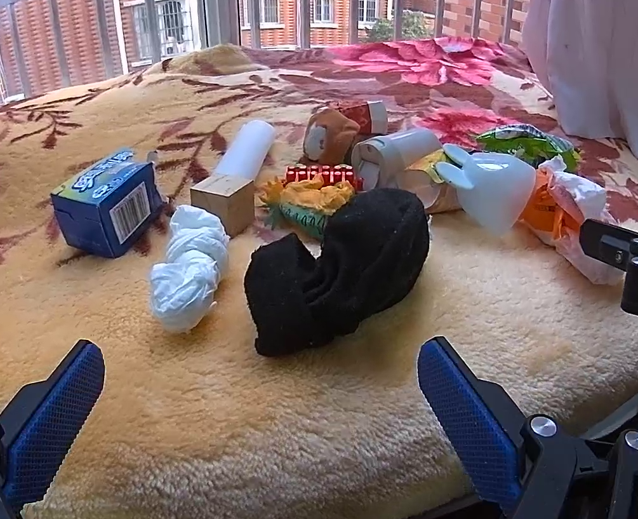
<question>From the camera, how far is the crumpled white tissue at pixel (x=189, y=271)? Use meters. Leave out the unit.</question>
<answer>0.185</answer>
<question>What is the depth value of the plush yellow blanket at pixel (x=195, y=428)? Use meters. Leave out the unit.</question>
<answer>0.146</answer>
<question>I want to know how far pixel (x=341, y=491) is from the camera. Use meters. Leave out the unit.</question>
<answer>0.143</answer>
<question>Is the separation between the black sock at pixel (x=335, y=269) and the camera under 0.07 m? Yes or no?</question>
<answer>no</answer>
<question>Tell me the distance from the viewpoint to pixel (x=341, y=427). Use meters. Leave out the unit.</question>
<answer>0.153</answer>
